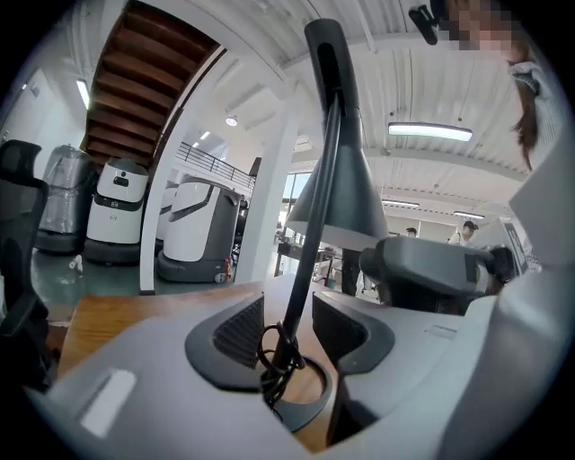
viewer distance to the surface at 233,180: 6.55 m
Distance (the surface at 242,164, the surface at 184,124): 6.60 m
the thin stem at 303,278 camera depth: 0.10 m
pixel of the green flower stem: Not in the image
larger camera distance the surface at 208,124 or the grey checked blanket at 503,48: Not in view
